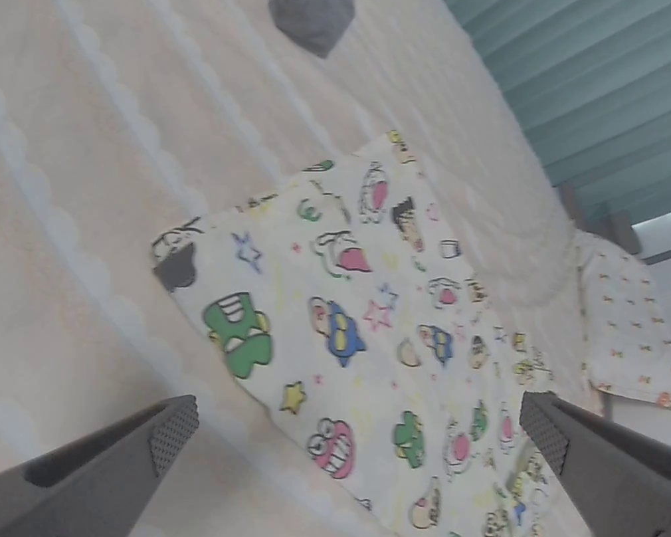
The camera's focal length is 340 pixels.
Using depth, how far is point 327,483 from point 411,142?
(1) 39 centimeters (2) 64 centimeters
1
Estimate the distance that separates point 552,329 and point 500,142.
(1) 30 centimeters (2) 48 centimeters (3) 77 centimeters
2
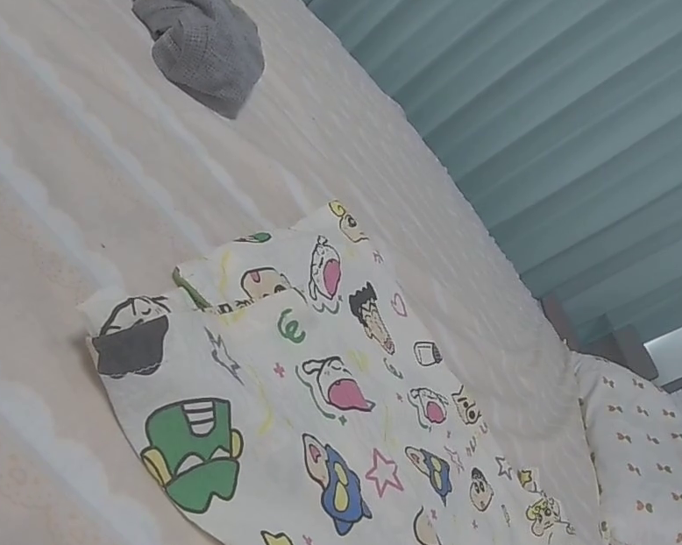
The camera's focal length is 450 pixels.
Using depth, how far is point 602,391 from point 492,186?
(1) 77 centimeters (2) 150 centimeters
1
Estimate the distance that separates point 143,338 and point 264,168.
(1) 16 centimeters (2) 26 centimeters
2
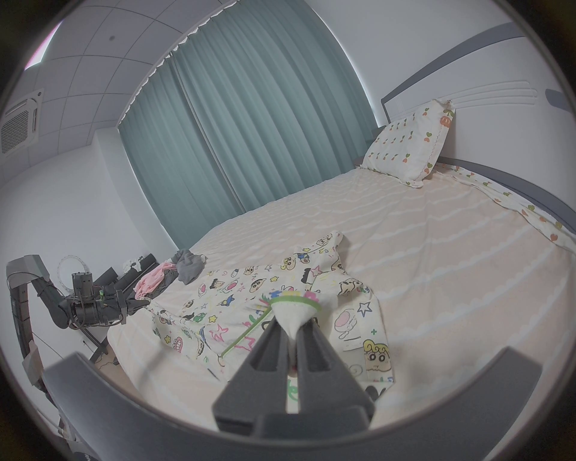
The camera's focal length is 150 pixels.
Using depth, how far is point 234,270 from point 414,328?
(1) 79 centimeters (2) 50 centimeters
2
Estimate the distance that separates point 410,118 and point 203,216.
(1) 233 centimeters (2) 122 centimeters
1
